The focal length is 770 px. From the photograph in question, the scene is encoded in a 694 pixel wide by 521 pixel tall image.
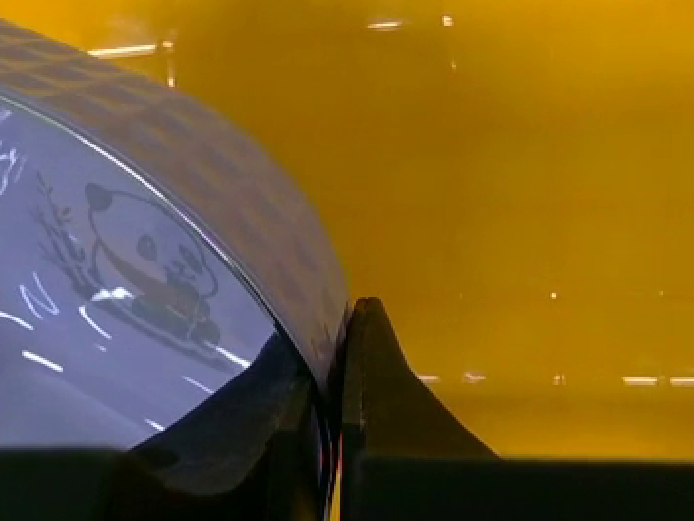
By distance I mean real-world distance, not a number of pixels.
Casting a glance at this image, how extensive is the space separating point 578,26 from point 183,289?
0.119 meters

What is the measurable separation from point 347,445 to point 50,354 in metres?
0.125

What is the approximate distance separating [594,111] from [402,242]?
2.52 inches

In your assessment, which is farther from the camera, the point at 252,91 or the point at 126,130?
the point at 252,91

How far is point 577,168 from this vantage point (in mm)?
204

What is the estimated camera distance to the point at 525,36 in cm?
19.8

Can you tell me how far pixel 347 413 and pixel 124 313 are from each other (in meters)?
0.100

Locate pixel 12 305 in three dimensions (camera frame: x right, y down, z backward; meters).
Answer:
(-0.078, 0.010, -0.184)

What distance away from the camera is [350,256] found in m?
0.227

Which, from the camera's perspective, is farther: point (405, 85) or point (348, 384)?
point (405, 85)

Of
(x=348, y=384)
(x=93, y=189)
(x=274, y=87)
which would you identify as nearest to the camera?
(x=348, y=384)

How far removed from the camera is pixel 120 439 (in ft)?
0.589

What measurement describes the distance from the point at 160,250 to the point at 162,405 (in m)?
0.037

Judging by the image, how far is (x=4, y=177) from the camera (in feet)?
0.557

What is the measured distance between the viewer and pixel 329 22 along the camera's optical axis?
8.26 inches

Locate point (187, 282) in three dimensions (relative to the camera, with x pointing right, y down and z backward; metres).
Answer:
(-0.034, 0.005, -0.169)

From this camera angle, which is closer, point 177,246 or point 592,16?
point 177,246

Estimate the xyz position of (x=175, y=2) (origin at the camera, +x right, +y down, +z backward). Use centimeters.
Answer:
(-4.9, -7.4, -21.9)

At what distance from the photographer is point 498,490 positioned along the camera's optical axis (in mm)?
33

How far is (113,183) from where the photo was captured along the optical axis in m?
0.164

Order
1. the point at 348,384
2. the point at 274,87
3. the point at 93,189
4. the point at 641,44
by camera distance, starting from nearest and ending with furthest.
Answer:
the point at 348,384 < the point at 93,189 < the point at 641,44 < the point at 274,87

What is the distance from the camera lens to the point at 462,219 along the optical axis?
21.5 centimetres

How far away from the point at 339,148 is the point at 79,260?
0.260 ft
